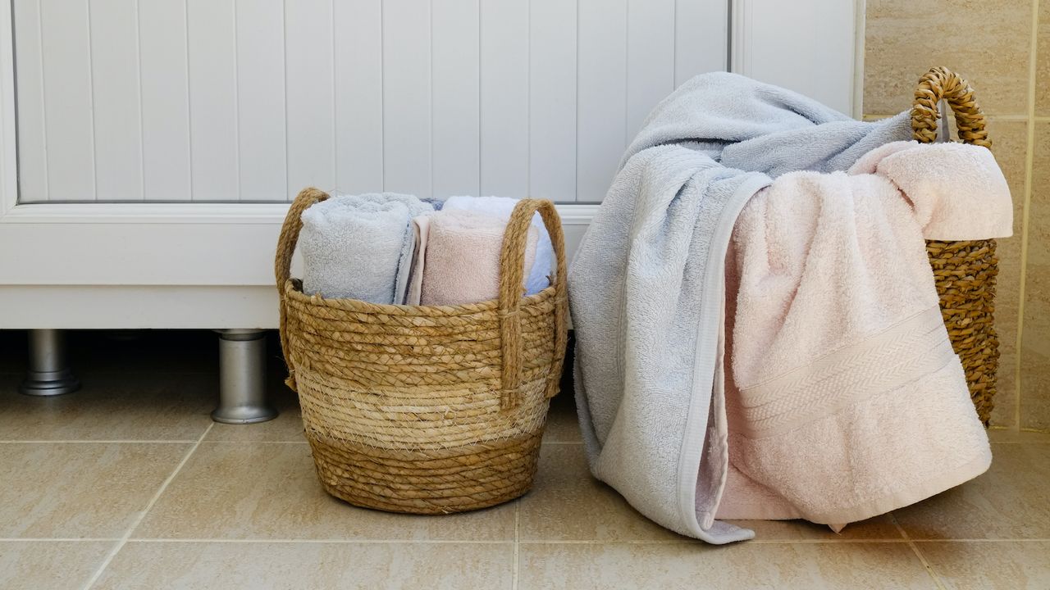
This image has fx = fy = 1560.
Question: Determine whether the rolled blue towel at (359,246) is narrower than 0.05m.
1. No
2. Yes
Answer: 1. No

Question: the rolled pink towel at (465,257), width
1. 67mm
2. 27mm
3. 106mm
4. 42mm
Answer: 3. 106mm

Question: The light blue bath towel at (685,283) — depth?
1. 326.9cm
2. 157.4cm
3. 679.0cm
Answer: 2. 157.4cm

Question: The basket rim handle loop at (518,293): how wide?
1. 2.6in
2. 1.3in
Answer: 1. 2.6in

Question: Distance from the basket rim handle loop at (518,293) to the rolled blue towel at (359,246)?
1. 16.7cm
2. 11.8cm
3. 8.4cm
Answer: 1. 16.7cm

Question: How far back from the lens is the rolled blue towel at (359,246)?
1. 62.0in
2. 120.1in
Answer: 1. 62.0in

